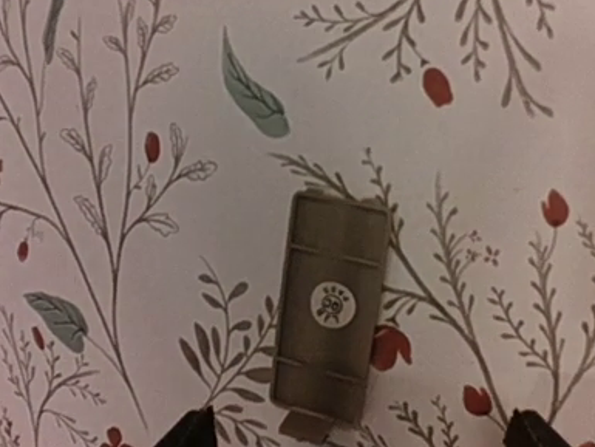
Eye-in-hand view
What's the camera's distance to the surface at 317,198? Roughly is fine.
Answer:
121 mm
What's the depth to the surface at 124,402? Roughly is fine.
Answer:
158 mm
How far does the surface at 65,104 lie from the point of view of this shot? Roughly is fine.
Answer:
154 mm
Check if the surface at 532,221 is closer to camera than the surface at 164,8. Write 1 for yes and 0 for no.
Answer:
1
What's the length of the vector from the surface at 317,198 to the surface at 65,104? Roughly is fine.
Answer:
91 mm
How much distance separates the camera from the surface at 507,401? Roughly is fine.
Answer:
109 mm
